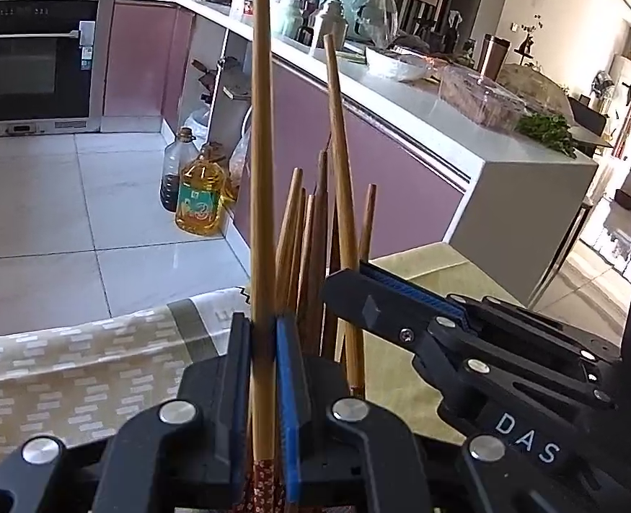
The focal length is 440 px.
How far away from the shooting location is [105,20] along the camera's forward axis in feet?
5.825

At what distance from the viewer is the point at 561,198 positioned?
0.983m

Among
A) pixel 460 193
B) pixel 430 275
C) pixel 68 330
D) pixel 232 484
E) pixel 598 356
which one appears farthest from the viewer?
pixel 460 193

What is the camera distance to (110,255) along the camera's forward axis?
145.6 centimetres

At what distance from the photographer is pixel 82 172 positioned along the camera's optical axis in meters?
1.803

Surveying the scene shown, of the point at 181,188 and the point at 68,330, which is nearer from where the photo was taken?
the point at 68,330

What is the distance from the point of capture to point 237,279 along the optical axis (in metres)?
1.576

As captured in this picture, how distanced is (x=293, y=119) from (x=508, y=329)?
44.06 inches

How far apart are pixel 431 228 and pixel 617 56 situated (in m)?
6.968

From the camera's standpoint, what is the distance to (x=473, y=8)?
3.717m

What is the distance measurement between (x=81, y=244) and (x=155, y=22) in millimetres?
1249

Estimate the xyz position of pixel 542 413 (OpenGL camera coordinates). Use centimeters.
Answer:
(6.2, -4.3, -10.4)

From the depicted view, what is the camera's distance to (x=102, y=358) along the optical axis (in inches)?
11.49

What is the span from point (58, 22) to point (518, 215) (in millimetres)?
2096

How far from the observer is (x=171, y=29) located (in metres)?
1.993

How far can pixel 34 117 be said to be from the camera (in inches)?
74.41

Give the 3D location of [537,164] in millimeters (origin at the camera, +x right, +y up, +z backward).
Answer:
(457, 173, -811)

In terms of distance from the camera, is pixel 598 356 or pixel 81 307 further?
pixel 81 307

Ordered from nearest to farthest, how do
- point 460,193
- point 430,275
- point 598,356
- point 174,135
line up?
point 598,356, point 430,275, point 460,193, point 174,135

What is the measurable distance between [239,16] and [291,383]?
1786 mm

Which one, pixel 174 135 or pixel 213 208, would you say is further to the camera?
pixel 174 135

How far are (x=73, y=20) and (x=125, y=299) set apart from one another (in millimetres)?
1434

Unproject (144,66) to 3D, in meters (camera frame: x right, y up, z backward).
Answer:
(-0.886, 0.993, -2.057)
